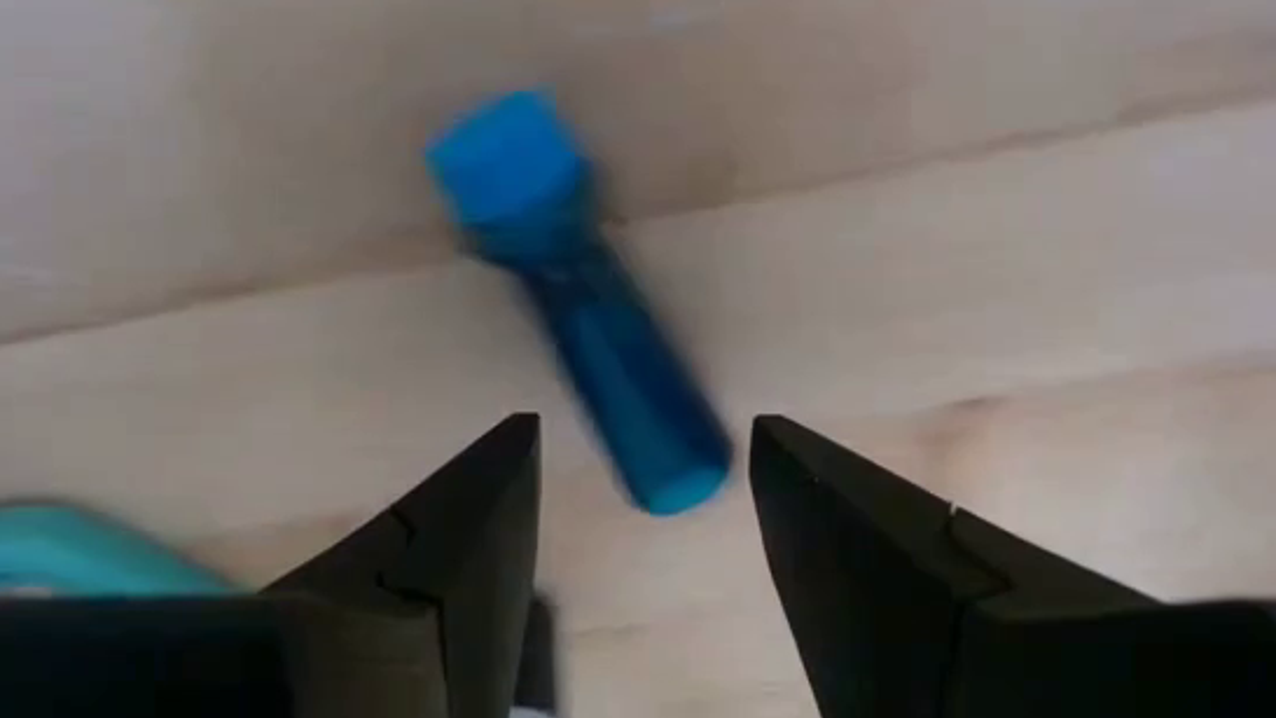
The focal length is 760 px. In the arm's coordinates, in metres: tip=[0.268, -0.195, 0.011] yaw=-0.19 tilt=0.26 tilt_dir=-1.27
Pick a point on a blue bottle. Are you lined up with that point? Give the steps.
Blue bottle: at (580, 293)
Going straight down, the gripper lands at: (651, 453)
Offset right in the image ≈ -0.009 m
Offset up in the image ≈ 0.022 m
Image right, in the arm's axes = (cos(yaw), sin(yaw)) = (cos(-0.19), sin(-0.19)) = (0.982, -0.189)
Image up, in the arm's axes = (-sin(yaw), cos(yaw)) = (0.189, 0.982)
Move = offset right × image right + offset up × image up = -0.009 × (0.982, -0.189) + 0.022 × (0.189, 0.982) = (-0.005, 0.023) m
Target = tip + move = (0.268, -0.195) + (-0.005, 0.023) = (0.263, -0.172) m
Length of the move = √((-0.005)² + 0.023²) = 0.024 m
Lined up (within 0.02 m)? 0.024 ≥ 0.02, so no
